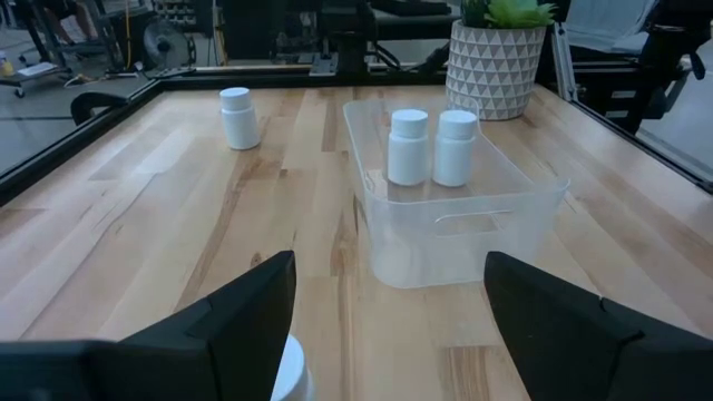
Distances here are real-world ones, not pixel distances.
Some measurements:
- How far from the spot at (266, 282) is the spot at (601, 323)?
- ~6.7 cm.
- How far from the spot at (322, 158) is the spot at (387, 330)?
- ~27.9 cm.
- How far from the spot at (338, 123) is the spot at (218, 371)?
- ~54.6 cm.
